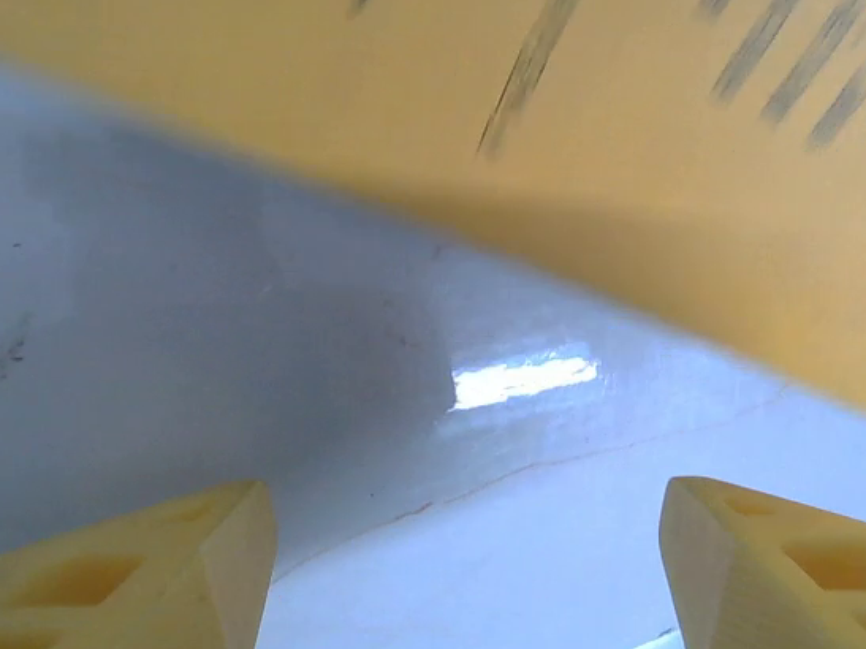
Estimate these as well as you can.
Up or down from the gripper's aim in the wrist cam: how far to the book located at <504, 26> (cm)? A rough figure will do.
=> 7 cm up
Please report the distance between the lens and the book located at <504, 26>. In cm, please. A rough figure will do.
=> around 6 cm
